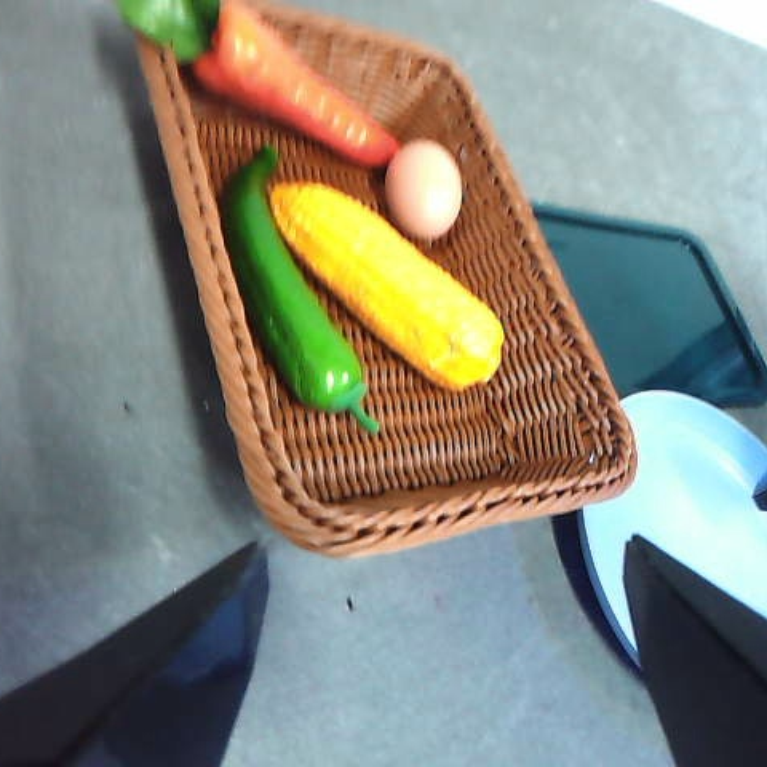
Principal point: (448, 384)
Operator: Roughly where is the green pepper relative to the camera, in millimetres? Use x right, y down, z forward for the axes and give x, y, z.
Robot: [-70, -35, 320]
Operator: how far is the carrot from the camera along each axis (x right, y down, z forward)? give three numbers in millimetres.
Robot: [-78, -151, 371]
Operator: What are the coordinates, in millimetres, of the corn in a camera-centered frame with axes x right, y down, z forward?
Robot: [-28, -47, 348]
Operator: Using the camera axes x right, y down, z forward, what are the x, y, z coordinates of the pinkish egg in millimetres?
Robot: [-13, -108, 397]
